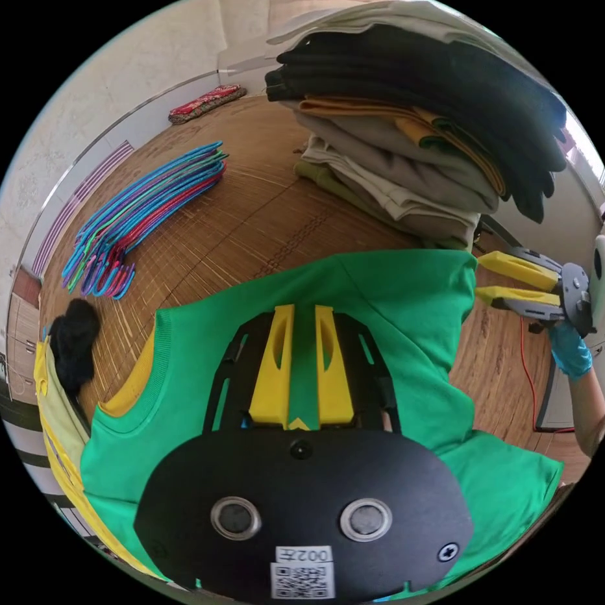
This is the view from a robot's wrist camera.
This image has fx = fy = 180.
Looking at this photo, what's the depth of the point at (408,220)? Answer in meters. 0.207
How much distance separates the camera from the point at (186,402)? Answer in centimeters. 16.0
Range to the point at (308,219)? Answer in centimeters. 25.6
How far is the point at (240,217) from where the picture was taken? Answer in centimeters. 27.1
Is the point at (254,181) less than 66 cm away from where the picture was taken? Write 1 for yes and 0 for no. 1
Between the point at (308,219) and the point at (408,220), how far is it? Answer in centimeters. 14.3
